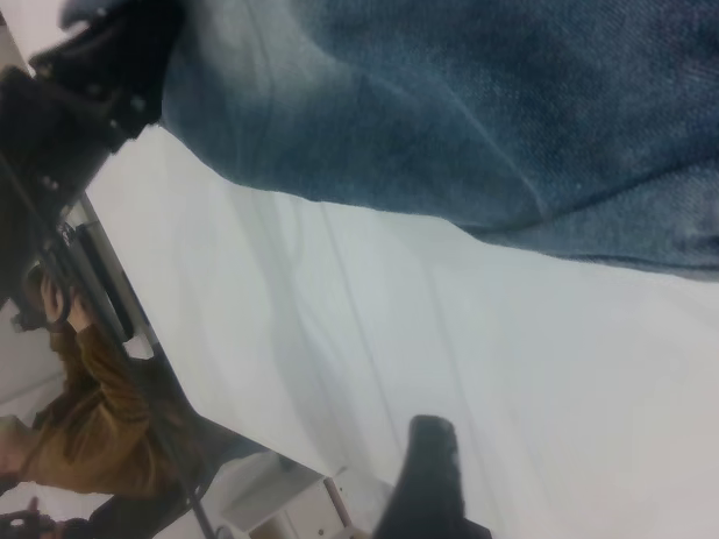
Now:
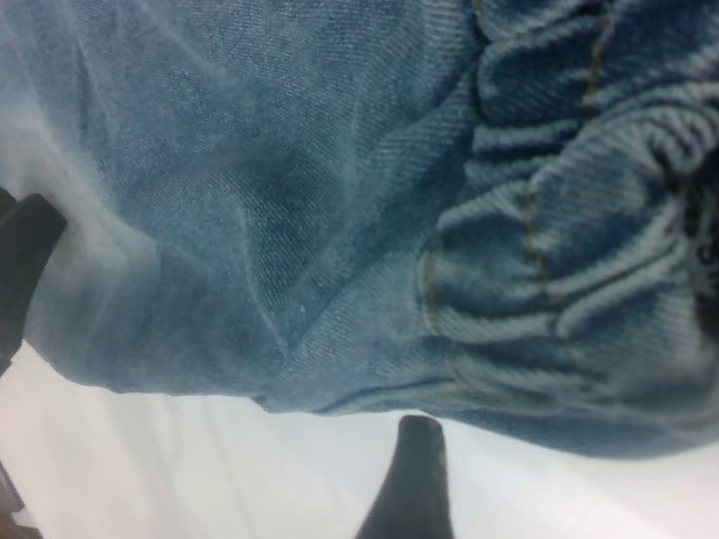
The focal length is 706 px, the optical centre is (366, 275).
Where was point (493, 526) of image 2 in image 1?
[658, 309]
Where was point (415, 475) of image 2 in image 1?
on the gripper
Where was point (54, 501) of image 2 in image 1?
[182, 318]
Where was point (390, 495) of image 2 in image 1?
on the gripper
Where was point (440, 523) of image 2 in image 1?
on the gripper
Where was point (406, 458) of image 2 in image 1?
on the gripper
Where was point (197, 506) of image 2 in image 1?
[338, 313]
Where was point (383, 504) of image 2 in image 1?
on the gripper
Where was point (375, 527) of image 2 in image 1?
on the gripper
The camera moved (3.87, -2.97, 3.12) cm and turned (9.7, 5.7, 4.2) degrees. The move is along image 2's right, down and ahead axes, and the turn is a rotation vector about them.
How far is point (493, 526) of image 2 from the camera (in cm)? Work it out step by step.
Same point in image 1: (658, 309)
Lens distortion: small
Without the rotation = (658, 309) rotated by (-9.7, -5.7, -4.2) degrees = (590, 409)
Parallax in y = 409 − 526 = -117 px
Pixels from centre = 409 − 275 = 134 px
Depth = (focal length × move down − pixels from centre × move ahead) / parallax = (706 × (-2.97) − 134 × 3.12) / (-117) = (-2096.82 − 418.08) / (-117) = -2514.9 / (-117) = 21.5 cm
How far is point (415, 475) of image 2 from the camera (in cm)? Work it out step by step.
Same point in image 1: it moves with the camera, so can't triangulate
Depth ≈ 10.2 cm
